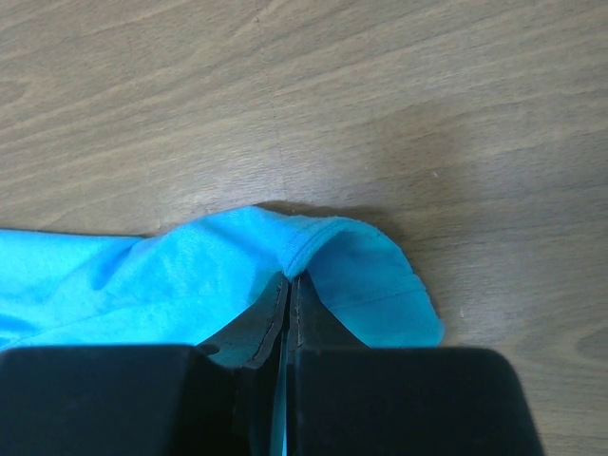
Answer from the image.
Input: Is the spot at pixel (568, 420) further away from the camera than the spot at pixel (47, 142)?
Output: nope
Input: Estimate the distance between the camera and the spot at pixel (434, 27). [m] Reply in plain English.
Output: The z-distance from the camera to the spot at pixel (434, 27) is 0.140 metres.
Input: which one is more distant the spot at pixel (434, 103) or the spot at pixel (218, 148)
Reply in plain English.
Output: Between the spot at pixel (218, 148) and the spot at pixel (434, 103), the one that lies farther from the camera is the spot at pixel (218, 148).
